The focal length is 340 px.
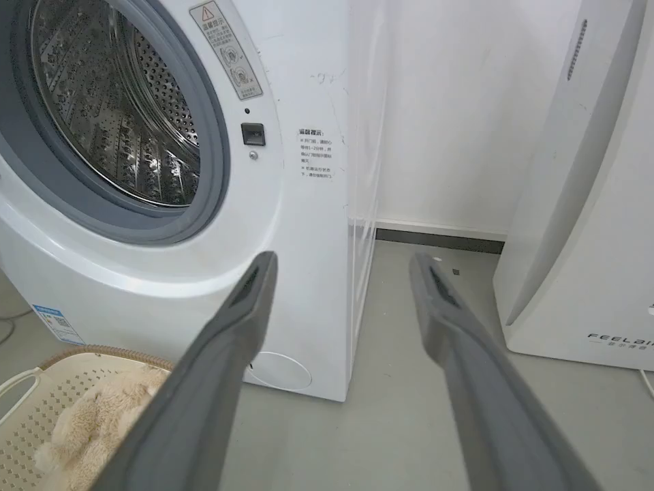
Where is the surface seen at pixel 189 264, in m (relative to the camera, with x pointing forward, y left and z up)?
(0.474, 0.192, -0.026)

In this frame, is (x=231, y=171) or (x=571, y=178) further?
(x=571, y=178)

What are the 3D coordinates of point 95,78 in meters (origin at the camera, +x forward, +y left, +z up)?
(0.623, 0.435, 0.313)

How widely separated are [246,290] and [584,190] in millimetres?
540

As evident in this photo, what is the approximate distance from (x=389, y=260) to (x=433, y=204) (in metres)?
0.19

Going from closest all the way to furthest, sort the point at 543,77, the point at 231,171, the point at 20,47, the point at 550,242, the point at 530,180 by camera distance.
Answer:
1. the point at 231,171
2. the point at 20,47
3. the point at 550,242
4. the point at 530,180
5. the point at 543,77

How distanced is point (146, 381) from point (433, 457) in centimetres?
45.7

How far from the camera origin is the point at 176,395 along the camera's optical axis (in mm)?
65

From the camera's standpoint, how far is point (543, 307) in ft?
1.81

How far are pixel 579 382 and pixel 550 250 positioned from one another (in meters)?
0.28

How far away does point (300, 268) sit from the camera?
39.8cm

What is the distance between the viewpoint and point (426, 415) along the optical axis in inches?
22.64

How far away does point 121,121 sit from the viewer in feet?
2.20

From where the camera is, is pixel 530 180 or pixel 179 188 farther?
pixel 179 188

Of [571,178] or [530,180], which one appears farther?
[530,180]

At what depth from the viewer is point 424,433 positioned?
551 millimetres

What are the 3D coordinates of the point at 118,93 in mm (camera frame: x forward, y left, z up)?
(656, 408, 298)

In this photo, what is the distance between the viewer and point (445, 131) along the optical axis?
30.09 inches

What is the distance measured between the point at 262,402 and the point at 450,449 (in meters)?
0.33

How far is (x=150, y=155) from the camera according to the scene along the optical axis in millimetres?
698

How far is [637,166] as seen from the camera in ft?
1.26

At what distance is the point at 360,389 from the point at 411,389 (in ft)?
0.31

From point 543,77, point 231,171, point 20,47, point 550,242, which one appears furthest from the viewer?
point 543,77
